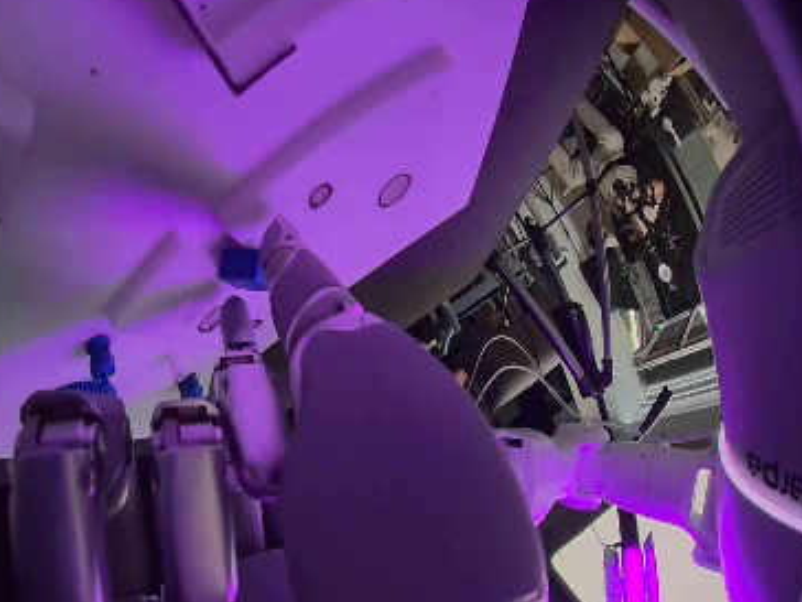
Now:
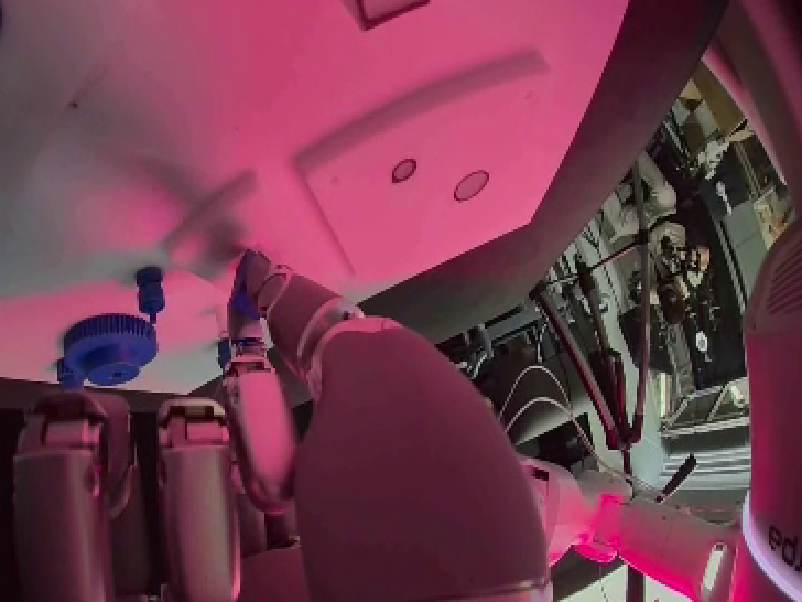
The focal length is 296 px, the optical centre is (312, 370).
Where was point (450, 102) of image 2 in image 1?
[353, 122]
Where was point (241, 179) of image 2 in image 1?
[164, 242]
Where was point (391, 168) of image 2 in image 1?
[306, 197]
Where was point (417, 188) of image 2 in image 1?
[337, 207]
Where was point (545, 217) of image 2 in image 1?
[483, 195]
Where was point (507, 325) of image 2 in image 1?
[471, 296]
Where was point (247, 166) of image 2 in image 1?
[167, 229]
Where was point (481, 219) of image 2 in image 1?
[414, 215]
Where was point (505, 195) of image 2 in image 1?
[434, 188]
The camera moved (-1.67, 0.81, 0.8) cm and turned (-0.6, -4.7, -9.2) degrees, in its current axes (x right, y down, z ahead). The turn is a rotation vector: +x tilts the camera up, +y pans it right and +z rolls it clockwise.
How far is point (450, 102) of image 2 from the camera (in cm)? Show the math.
Same point in image 1: (353, 122)
Lens distortion: too large to triangulate
Depth by eye ≈ 8.8 cm
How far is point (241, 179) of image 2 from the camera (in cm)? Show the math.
Same point in image 1: (164, 242)
Lens distortion: too large to triangulate
Depth by eye ≈ 10.7 cm
